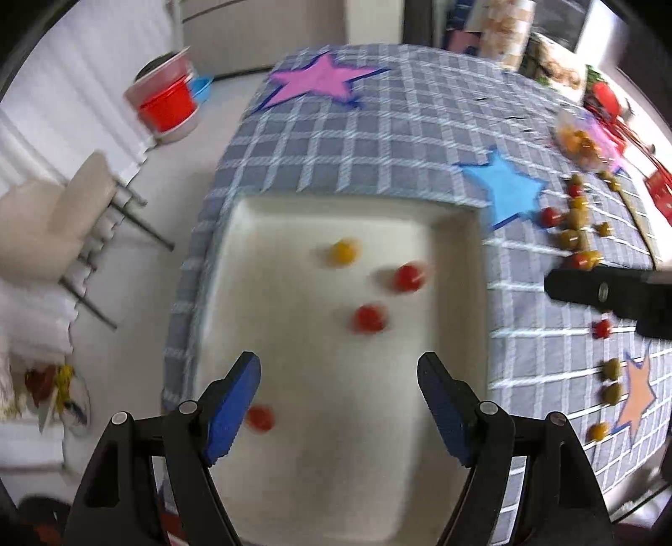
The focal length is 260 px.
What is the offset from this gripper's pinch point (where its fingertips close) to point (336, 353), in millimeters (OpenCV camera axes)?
(-1, 15, 55)

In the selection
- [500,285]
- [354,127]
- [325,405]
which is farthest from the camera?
[354,127]

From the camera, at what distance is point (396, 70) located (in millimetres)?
312

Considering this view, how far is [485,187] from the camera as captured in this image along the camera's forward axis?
22.6 centimetres

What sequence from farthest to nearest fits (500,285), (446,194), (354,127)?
(354,127), (446,194), (500,285)

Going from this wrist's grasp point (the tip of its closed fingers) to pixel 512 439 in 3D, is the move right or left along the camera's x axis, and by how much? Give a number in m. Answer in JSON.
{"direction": "right", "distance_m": 0.050}

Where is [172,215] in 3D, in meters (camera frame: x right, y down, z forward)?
(-0.712, -0.304, 0.923)

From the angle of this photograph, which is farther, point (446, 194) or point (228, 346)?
point (446, 194)

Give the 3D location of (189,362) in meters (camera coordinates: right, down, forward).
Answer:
(-0.130, 0.067, 0.192)

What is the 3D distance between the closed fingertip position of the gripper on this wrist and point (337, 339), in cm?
5.8

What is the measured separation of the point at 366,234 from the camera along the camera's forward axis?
21.5 centimetres

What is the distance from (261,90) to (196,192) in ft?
2.640

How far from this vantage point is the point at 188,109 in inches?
38.96

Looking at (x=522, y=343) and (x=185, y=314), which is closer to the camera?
(x=522, y=343)

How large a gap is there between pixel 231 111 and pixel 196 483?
63.62 inches

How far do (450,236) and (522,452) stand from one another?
0.616 feet

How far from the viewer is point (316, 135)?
10.33 inches

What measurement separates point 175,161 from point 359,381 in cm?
141.6

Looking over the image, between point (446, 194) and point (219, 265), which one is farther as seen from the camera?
point (446, 194)

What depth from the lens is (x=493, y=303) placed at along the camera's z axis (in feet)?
0.624

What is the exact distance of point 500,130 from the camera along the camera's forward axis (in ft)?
0.836

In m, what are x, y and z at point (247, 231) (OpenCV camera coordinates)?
(-0.083, -0.050, 0.225)

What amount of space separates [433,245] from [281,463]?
0.709ft

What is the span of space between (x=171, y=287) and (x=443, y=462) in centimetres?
97.2

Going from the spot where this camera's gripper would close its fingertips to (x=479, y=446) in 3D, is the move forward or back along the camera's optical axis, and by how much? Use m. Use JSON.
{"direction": "back", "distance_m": 0.074}

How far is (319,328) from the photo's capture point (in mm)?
192

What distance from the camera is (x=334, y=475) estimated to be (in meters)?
0.155
